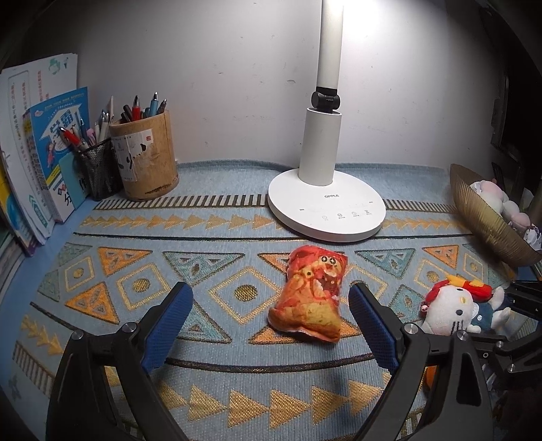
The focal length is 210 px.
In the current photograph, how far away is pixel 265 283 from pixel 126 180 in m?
0.248

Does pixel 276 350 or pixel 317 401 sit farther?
pixel 276 350

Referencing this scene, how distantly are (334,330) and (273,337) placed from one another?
0.045 meters

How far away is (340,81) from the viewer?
0.251 meters

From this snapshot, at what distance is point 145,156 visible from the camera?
23.3 centimetres

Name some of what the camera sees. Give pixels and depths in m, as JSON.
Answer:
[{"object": "orange-red snack-bag plush", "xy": [313, 292], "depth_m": 0.143}, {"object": "white desk lamp", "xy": [325, 204], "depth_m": 0.243}]

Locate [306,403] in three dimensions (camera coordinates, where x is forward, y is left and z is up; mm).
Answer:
(97, -25, -114)

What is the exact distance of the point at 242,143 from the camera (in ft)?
1.048

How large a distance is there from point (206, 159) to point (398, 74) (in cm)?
37.0

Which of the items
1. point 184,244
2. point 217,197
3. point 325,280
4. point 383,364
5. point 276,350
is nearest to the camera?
point 383,364

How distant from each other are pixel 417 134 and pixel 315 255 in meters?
0.336

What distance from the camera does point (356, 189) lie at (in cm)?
27.3

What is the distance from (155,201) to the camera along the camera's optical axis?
271 millimetres

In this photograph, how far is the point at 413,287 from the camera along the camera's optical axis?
0.547 ft

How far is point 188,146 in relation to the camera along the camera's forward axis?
1.044 feet

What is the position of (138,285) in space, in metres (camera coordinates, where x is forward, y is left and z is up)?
(0.163, 0.123, -0.056)

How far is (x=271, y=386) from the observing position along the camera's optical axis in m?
0.108

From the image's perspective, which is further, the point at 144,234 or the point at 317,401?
the point at 144,234
